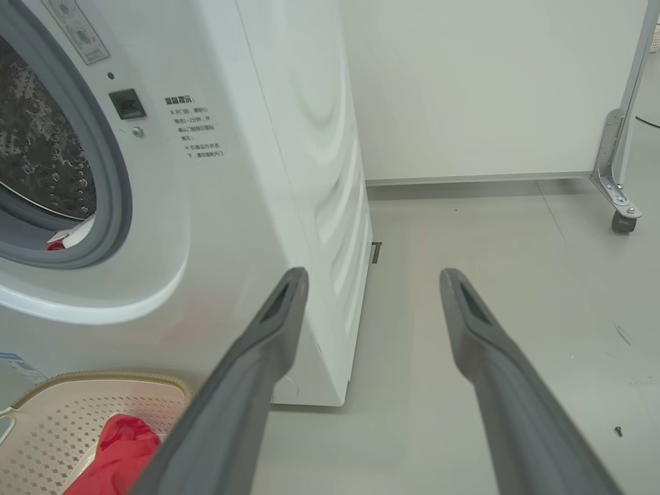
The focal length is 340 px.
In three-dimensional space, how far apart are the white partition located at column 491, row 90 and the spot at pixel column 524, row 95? The straight-line distance between the white partition located at column 491, row 90 and the spot at pixel column 524, row 95 is 8.0 centimeters.
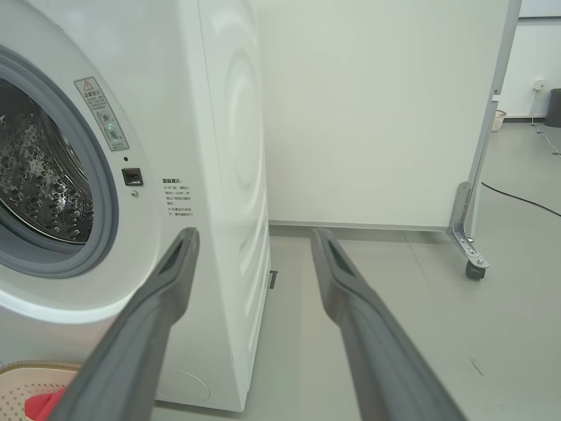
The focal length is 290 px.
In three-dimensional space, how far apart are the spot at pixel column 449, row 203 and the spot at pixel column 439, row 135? The straight-line distance between the spot at pixel column 449, row 203 and the spot at pixel column 439, row 135 is 22.5 centimeters.
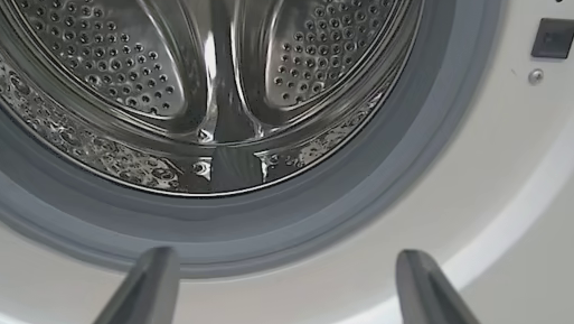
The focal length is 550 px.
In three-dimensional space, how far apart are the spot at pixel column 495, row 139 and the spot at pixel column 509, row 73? The straight-line distance between the spot at pixel column 495, row 139 and the spot at pixel column 509, row 73 is 4.2 centimeters.
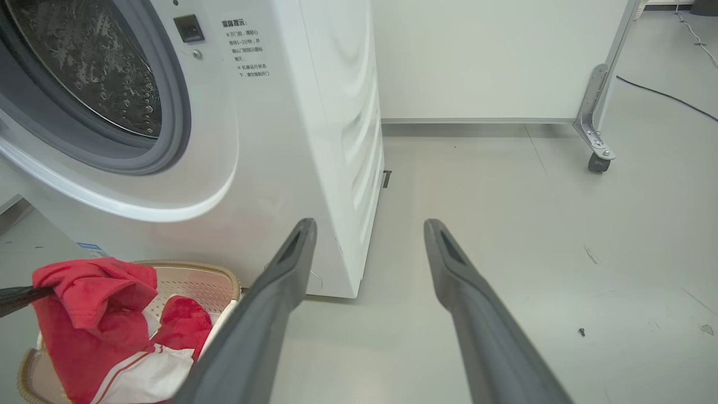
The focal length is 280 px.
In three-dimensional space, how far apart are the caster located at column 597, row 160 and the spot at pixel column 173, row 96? The straight-line distance between the caster located at column 597, row 160 and the spot at pixel column 173, row 96 is 94.7 centimeters.
